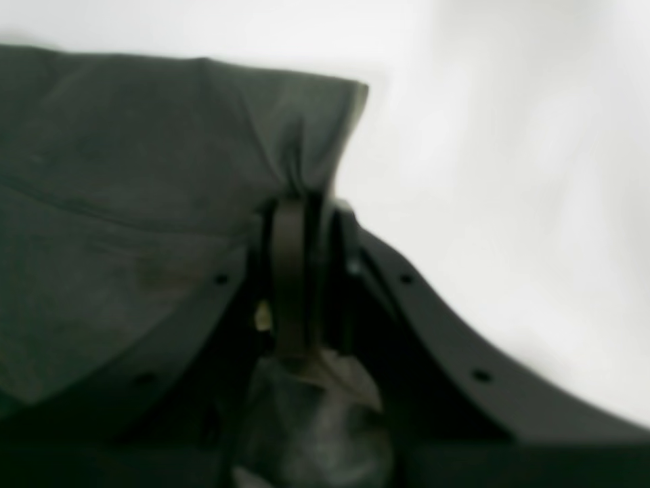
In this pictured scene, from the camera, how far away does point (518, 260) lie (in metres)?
0.11

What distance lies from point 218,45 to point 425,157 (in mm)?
79

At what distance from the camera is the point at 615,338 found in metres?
0.11

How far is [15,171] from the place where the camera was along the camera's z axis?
0.14 meters

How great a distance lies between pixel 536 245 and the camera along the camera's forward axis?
112 mm

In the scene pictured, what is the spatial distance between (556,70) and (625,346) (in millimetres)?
82

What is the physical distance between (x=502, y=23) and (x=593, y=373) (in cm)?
10.6

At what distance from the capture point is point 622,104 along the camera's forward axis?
4.29 inches

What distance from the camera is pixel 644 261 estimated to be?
0.351ft

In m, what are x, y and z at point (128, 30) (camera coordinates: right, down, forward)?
(-0.070, -0.076, 0.129)

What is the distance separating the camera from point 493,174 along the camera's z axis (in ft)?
0.37

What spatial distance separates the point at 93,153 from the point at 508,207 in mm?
144

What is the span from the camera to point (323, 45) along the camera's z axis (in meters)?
0.12

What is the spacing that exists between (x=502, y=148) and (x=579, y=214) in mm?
29

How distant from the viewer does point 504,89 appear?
112 mm

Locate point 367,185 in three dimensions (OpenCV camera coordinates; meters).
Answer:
(0.013, -0.018, 0.117)

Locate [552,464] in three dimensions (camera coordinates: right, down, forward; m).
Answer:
(0.024, 0.023, 0.039)

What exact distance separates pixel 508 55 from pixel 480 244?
0.06 m
